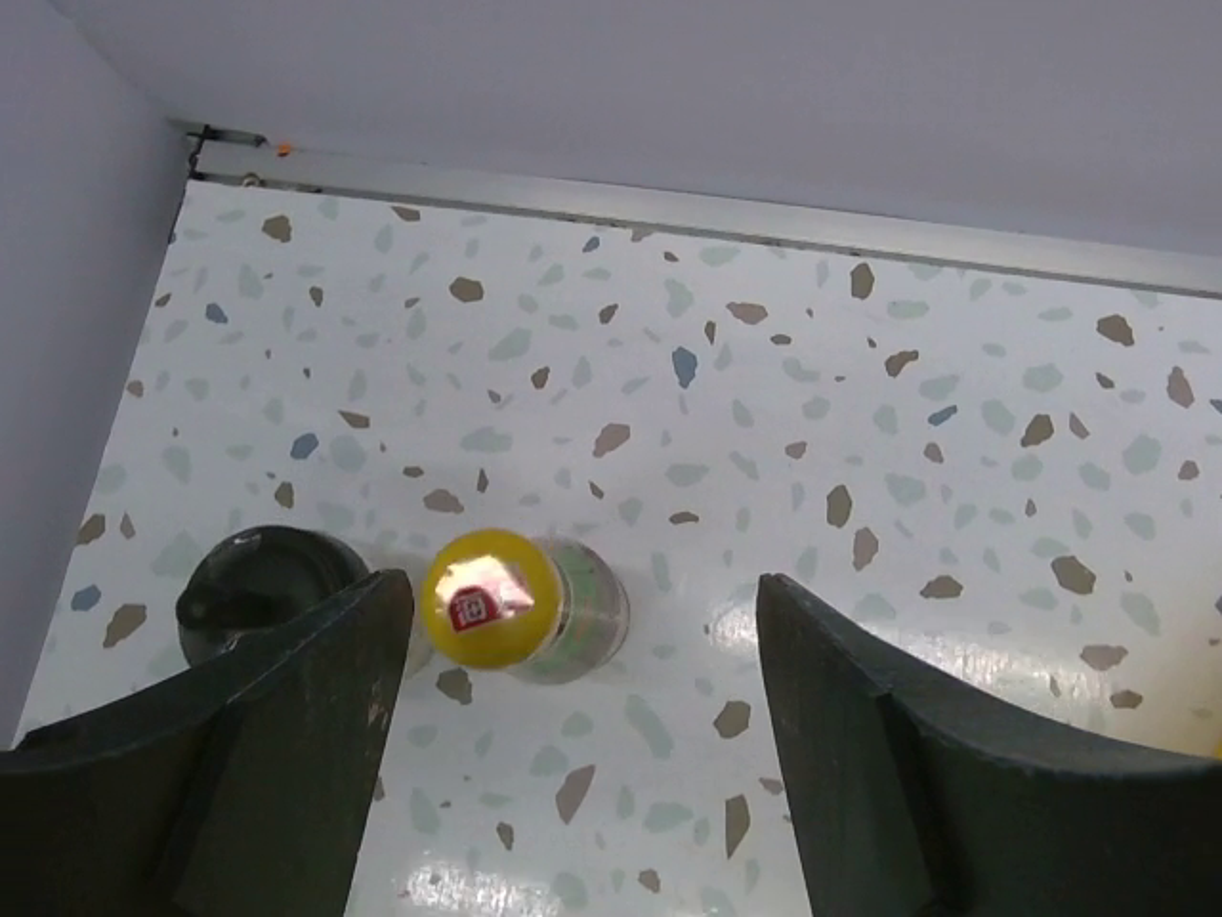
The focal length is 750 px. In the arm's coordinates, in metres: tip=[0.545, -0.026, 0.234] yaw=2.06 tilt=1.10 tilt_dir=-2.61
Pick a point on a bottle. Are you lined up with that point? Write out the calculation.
Bottle: at (516, 602)
Going straight down, the gripper lands at: (632, 630)
Offset right in the image ≈ -0.017 m
Offset up in the image ≈ -0.001 m
Image right, in the arm's axes = (cos(yaw), sin(yaw)) = (cos(2.06), sin(2.06)) = (-0.470, 0.883)
Image up, in the arm's axes = (-sin(yaw), cos(yaw)) = (-0.883, -0.470)
Move = offset right · image right + offset up · image up = -0.017 · (-0.470, 0.883) + (-0.001) · (-0.883, -0.470) = (0.009, -0.015) m
New position = tip + move = (0.545, -0.026) + (0.009, -0.015) = (0.554, -0.041) m
Distance to move = √(0.009² + (-0.015)²) = 0.017 m
Lined up (within 0.02 m)? 0.017 < 0.02, so yes
